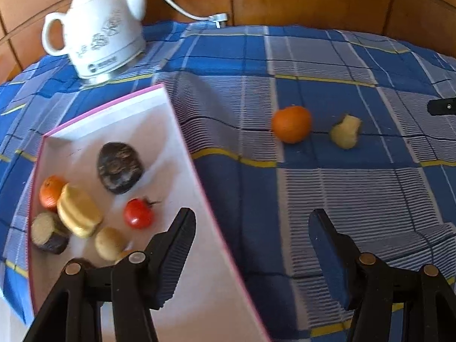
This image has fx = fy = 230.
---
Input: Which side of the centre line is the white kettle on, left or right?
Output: left
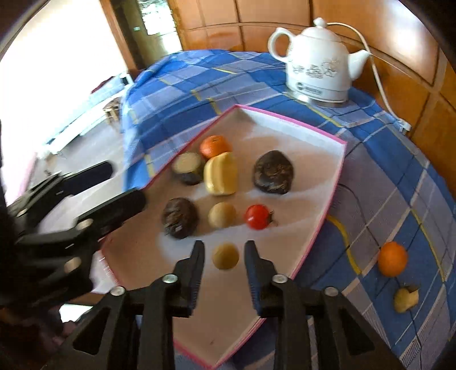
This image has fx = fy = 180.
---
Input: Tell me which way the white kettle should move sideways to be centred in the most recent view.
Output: left
